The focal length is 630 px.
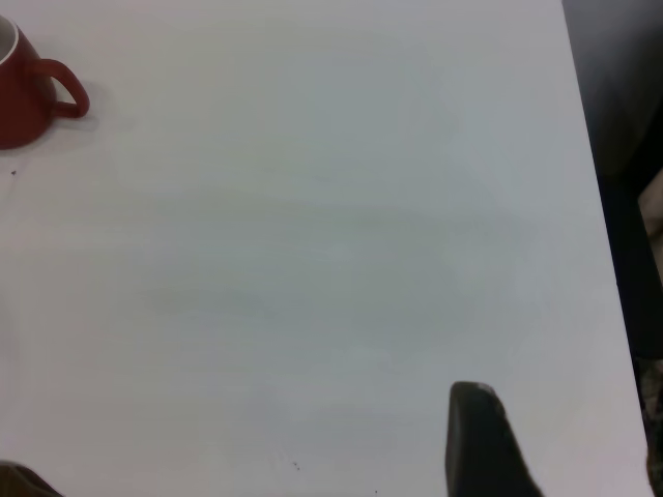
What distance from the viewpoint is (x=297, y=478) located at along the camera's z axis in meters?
0.438

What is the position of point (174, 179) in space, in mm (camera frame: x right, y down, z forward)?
(-132, -65, 553)

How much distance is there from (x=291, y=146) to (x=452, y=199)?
152 mm

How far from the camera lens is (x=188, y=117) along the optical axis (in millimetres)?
586

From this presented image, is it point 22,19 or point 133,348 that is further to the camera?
point 22,19

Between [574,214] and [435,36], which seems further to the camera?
[435,36]

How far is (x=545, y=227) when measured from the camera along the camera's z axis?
541mm

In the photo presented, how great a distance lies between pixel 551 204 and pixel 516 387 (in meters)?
0.172

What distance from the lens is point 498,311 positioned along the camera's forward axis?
0.502m

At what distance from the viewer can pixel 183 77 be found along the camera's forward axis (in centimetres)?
60.8

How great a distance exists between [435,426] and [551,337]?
0.119m

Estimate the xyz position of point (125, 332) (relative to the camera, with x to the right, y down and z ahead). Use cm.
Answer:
(-15.3, 6.1, 48.5)

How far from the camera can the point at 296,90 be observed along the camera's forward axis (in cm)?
60.5

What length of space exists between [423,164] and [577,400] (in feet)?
0.771

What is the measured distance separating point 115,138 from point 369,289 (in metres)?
0.269

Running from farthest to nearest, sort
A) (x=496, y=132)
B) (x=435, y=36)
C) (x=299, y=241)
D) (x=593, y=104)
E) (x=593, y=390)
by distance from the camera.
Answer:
(x=593, y=104) > (x=435, y=36) > (x=496, y=132) > (x=299, y=241) > (x=593, y=390)

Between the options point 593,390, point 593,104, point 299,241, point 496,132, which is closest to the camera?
point 593,390

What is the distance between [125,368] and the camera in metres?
0.472

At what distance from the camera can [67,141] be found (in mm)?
568

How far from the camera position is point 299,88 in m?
0.606

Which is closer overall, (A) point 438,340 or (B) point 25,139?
(A) point 438,340

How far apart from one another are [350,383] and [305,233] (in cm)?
13.4

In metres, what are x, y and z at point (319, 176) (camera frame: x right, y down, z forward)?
(-0.006, -0.069, 0.559)
